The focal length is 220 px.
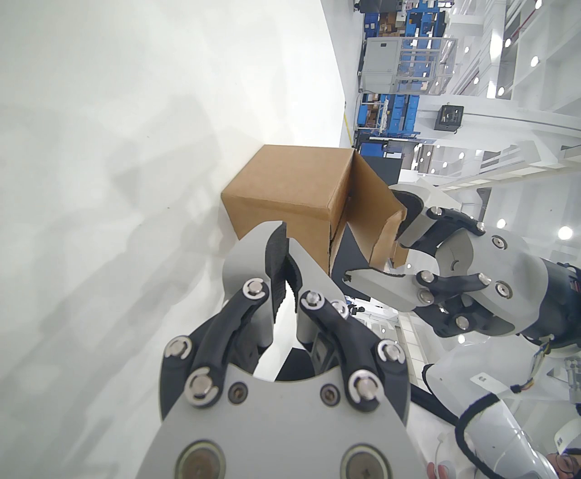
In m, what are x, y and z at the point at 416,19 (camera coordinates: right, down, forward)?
(3.993, -6.730, 5.869)

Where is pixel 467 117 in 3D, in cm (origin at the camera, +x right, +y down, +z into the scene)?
(568.2, -386.1, 627.7)

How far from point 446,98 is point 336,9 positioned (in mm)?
5978

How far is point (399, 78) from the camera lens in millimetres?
5044

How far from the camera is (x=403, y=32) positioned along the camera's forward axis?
6.053 m

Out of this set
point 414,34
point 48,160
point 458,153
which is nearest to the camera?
point 48,160

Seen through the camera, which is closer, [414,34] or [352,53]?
[352,53]

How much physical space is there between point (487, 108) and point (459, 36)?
7.462ft

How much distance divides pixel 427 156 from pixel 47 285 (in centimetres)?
982.2

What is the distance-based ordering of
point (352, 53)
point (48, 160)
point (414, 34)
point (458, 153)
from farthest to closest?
point (458, 153), point (414, 34), point (352, 53), point (48, 160)

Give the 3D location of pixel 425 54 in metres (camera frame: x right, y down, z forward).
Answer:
(3.378, -4.470, 4.767)

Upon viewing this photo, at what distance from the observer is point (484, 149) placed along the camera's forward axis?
660.9 cm

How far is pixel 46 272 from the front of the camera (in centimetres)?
7.6

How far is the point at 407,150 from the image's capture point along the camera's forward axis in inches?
292.14

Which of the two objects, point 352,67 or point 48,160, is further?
point 352,67

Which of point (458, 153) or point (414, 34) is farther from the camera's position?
point (458, 153)

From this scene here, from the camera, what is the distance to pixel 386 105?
6308 mm

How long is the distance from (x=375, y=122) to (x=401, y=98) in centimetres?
93.8

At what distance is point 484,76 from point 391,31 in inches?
124.35

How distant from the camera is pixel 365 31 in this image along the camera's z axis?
484.3 centimetres

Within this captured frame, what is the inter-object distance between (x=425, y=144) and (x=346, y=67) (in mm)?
5216

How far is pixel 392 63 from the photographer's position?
4810 millimetres

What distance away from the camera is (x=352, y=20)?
344.4cm
